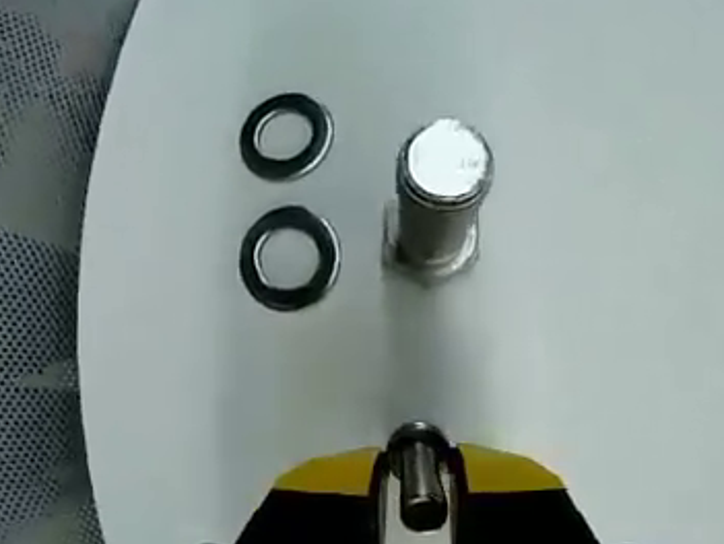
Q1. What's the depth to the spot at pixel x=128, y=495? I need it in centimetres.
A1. About 14.2 centimetres.

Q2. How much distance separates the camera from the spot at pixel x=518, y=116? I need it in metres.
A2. I'd estimate 0.148 metres.

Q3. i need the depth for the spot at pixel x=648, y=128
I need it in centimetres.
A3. 14.1 centimetres, roughly.

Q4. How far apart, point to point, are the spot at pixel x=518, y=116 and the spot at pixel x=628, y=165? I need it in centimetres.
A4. About 4.7 centimetres apart.

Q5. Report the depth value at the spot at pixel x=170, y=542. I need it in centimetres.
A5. 13.7 centimetres, roughly.

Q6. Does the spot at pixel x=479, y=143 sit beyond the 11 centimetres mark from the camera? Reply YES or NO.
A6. NO

